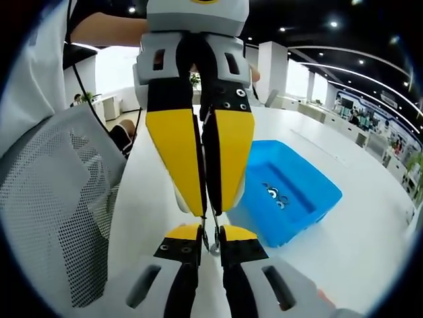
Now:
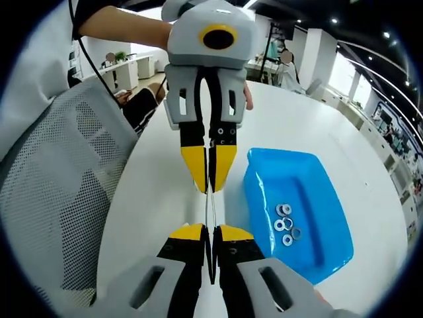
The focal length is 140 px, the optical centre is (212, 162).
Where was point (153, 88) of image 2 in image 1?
[124, 125]
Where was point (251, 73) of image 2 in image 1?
hidden
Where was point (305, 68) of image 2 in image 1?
[261, 83]
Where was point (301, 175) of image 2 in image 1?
[272, 160]
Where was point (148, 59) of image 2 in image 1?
[112, 99]
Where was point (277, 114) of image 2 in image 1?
hidden
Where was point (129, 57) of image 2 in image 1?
[95, 98]
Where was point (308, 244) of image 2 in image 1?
[300, 205]
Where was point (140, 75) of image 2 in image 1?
[106, 116]
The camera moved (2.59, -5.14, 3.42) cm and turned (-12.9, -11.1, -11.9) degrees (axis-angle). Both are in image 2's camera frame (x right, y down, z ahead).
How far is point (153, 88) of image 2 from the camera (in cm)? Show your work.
Match in image 1: (124, 125)
Lens distortion: too large to triangulate
Depth: about 74.4 cm
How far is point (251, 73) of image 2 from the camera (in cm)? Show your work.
Match in image 1: hidden, so can't triangulate
Depth: about 186.0 cm
